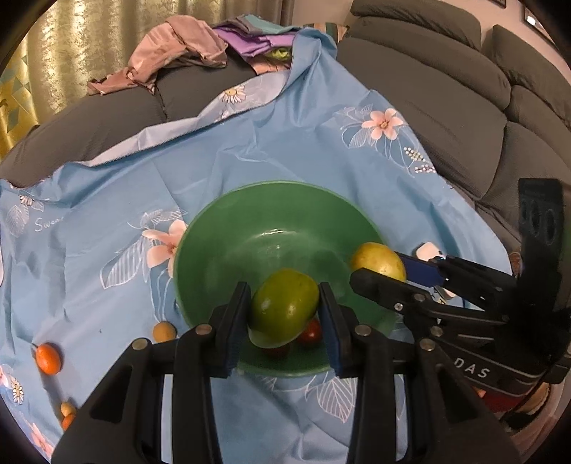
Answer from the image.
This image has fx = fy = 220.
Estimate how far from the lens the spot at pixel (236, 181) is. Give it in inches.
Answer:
14.2 inches or so.
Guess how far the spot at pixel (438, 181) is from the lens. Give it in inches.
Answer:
16.0 inches or so.
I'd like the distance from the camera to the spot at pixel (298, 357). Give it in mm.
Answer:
The camera is 180 millimetres from the spot at pixel (298, 357).
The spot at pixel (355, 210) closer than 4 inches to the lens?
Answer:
No.
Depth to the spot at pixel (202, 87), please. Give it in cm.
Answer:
The depth is 42.4 centimetres.
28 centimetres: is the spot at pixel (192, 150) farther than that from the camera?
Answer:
Yes.
